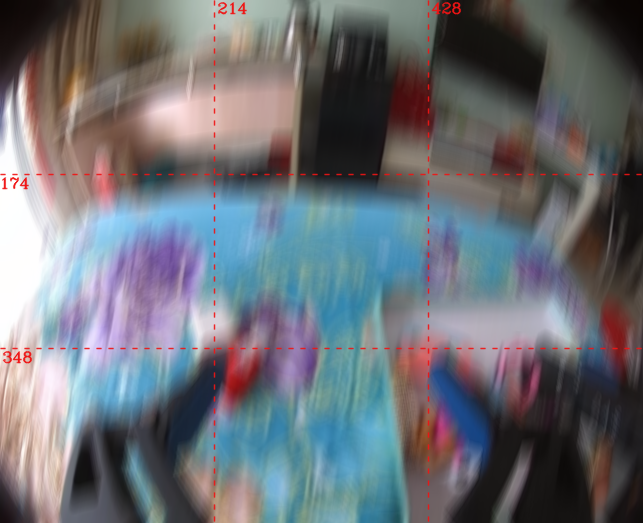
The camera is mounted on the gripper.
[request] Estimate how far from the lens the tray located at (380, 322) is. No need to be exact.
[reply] Depth: 0.20 m.
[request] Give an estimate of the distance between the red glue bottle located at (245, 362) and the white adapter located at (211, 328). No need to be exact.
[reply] About 0.04 m, straight-line.
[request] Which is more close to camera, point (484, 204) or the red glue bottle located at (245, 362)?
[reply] The closer one is the red glue bottle located at (245, 362).
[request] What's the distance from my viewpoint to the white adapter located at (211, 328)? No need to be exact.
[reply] About 0.19 m.
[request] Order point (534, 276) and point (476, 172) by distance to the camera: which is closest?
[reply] Point (534, 276), by the look of it.
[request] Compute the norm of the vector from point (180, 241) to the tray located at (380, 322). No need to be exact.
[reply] Around 0.27 m.
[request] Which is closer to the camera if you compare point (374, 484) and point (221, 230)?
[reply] Point (374, 484), by the look of it.
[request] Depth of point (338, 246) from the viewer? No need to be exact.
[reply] It's about 0.30 m away.
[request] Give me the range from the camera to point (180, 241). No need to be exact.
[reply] I'd estimate 0.29 m.
